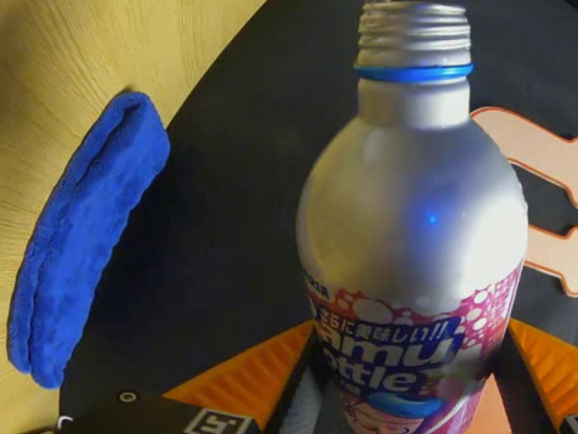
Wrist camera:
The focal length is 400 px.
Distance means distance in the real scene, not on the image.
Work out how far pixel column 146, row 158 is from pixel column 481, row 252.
15.6 inches
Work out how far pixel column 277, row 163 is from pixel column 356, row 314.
16.2 inches
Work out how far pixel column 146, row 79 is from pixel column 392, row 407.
16.2 inches
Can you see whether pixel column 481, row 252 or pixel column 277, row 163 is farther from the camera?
pixel column 277, row 163
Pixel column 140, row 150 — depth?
15.2 inches
